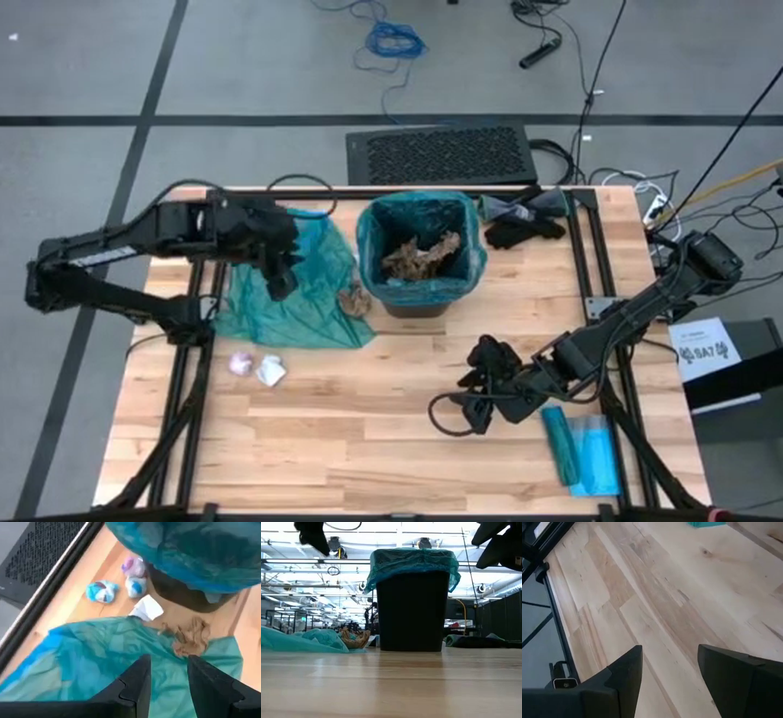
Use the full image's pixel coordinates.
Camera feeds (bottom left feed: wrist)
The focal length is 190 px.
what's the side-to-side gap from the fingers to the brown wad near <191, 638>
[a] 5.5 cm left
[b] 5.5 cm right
[b]
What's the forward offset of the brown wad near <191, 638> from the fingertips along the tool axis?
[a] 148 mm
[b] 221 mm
[b]
